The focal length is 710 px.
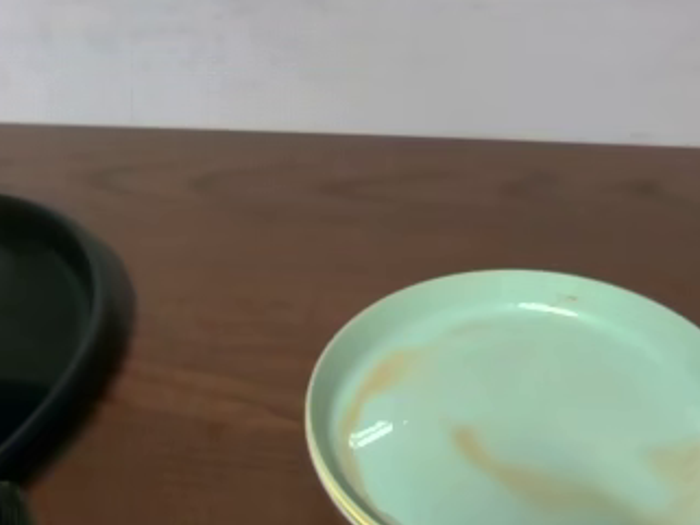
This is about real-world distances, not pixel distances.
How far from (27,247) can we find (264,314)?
0.17 meters

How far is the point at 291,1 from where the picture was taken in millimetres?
563

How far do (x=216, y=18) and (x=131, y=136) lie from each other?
5.15 inches

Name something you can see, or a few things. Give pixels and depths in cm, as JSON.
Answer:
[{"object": "top plate", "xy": [544, 425], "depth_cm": 30.9}]

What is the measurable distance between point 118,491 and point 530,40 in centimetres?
43.6

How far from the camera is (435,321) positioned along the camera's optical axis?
1.186 ft

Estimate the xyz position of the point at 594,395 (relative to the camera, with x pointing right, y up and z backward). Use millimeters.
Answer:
(112, -61, -321)

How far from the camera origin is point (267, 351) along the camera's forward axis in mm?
373

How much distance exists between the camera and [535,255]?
44.1cm

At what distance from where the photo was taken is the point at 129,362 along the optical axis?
14.62 inches

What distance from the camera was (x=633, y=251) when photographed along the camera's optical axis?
441 mm

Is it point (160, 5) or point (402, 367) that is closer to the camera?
point (402, 367)

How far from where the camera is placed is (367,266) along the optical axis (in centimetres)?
43.9

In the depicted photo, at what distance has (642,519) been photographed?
0.27m

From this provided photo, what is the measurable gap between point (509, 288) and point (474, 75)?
0.845ft

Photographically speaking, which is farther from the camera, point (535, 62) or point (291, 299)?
point (535, 62)

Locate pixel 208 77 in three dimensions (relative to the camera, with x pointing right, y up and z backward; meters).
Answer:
(-0.121, 0.159, -0.610)

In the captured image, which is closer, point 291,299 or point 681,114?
point 291,299
